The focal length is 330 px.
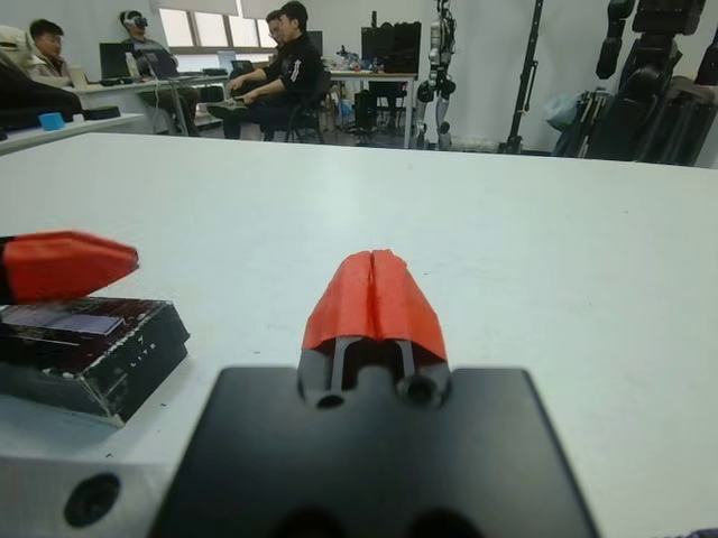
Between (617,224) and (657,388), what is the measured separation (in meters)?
0.249

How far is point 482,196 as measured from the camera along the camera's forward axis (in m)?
0.437

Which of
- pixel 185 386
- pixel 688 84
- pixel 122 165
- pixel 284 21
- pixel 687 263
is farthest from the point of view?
pixel 284 21

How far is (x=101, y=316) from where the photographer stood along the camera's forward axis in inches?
6.57

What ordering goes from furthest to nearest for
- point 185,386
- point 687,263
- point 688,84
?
point 688,84 > point 687,263 > point 185,386

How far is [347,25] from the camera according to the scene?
3139mm

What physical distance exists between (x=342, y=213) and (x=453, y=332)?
22.7 cm

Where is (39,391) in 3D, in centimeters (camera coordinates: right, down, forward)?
(-15.3, 4.7, 15.1)

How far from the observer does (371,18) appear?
9.993 ft

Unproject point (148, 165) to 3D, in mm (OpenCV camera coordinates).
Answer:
(-382, -216, 576)

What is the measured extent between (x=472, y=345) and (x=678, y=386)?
0.352 feet

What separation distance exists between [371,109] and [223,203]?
3431mm

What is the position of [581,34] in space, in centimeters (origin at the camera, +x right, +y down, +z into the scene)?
(143.7, -174.0, 222.5)

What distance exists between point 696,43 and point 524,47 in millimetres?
999

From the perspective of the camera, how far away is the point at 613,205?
1.338 ft

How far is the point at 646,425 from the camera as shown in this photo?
0.511 feet

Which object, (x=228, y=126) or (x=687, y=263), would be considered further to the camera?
(x=228, y=126)

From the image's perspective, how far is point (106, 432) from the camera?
152 mm

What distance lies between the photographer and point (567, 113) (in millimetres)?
2174

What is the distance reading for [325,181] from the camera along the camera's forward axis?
0.500 metres

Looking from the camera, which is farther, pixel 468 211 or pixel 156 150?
pixel 156 150

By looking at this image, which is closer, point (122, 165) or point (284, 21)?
point (122, 165)

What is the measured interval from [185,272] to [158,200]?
0.709ft
